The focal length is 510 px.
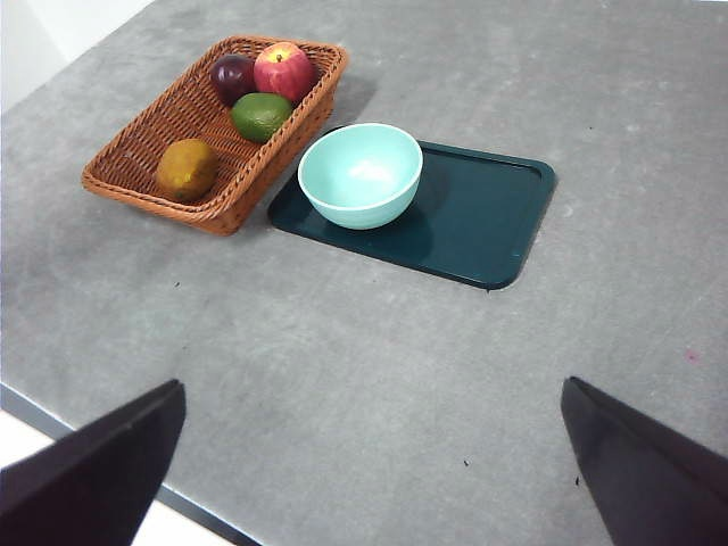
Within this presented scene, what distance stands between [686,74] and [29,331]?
2.443 feet

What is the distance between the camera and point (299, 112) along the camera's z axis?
0.550 m

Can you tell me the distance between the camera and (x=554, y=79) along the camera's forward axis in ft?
1.995

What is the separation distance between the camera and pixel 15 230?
598 mm

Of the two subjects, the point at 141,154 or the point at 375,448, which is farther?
the point at 141,154

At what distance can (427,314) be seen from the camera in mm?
443

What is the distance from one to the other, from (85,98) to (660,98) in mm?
760

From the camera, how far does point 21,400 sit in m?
0.458

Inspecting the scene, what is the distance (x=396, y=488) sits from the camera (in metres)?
0.362

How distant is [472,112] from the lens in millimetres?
597

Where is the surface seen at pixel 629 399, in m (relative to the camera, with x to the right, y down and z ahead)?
(0.185, 0.093, 0.372)

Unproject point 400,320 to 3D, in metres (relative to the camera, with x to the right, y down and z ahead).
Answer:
(0.024, 0.042, 0.443)

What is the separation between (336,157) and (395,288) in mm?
153

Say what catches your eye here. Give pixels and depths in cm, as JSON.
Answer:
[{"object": "red apple", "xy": [286, 71], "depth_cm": 57.9}, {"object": "wicker basket", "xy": [138, 154], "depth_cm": 58.4}, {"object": "dark tray", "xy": [478, 217], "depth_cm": 49.4}, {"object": "dark purple fruit", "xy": [233, 77], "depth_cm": 60.5}, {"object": "small tan fruit", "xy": [188, 170], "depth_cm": 53.2}, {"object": "green fruit", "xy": [263, 114], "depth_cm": 56.3}]

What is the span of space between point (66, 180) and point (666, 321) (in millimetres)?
671

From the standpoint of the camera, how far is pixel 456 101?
2.007ft

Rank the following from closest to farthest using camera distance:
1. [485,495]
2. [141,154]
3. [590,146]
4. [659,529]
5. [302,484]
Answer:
[659,529] < [485,495] < [302,484] < [590,146] < [141,154]

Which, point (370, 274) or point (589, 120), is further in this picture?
point (589, 120)
